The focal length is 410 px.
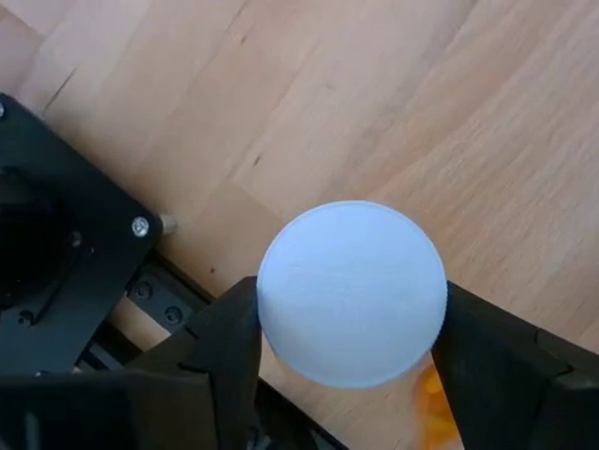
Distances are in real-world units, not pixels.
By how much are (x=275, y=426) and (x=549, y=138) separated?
0.157m

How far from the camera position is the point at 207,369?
0.216ft

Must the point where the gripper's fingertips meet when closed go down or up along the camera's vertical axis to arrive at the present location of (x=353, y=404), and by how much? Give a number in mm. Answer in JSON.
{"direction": "down", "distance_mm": 55}

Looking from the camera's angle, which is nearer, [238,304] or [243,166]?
[238,304]

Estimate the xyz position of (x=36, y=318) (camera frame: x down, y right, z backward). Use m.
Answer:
(0.050, -0.142, -0.219)

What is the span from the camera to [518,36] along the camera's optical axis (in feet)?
0.498

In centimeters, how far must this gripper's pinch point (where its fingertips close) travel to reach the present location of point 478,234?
7.7

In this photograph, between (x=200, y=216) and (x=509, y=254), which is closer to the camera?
(x=509, y=254)

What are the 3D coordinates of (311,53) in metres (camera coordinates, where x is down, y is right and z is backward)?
(-0.090, 0.006, -0.212)

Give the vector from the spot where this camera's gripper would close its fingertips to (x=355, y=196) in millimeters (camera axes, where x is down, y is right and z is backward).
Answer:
(-32, 10, -57)

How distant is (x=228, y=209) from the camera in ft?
0.733

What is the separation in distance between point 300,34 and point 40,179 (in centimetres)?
15.9

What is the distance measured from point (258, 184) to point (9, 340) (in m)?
0.164

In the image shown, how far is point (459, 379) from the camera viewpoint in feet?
0.277

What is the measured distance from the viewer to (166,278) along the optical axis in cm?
21.4

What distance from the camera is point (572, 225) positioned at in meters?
0.150

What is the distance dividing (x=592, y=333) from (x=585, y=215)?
4.5cm

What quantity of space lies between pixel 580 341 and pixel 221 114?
0.197 meters

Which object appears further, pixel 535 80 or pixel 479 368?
pixel 535 80

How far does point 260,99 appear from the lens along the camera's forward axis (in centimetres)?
21.8

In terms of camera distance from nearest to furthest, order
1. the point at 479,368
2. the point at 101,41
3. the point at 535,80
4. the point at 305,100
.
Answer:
the point at 479,368
the point at 535,80
the point at 305,100
the point at 101,41

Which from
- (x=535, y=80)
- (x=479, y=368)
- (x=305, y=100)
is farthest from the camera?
(x=305, y=100)

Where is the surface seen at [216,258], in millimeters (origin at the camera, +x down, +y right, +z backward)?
(18, -46, -226)

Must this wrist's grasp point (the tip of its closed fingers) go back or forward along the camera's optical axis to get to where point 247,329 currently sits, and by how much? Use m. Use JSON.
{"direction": "back", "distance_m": 0.021}

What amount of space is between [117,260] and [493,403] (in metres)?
0.190

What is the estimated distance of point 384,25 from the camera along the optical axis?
20.4 cm

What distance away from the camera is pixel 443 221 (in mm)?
159
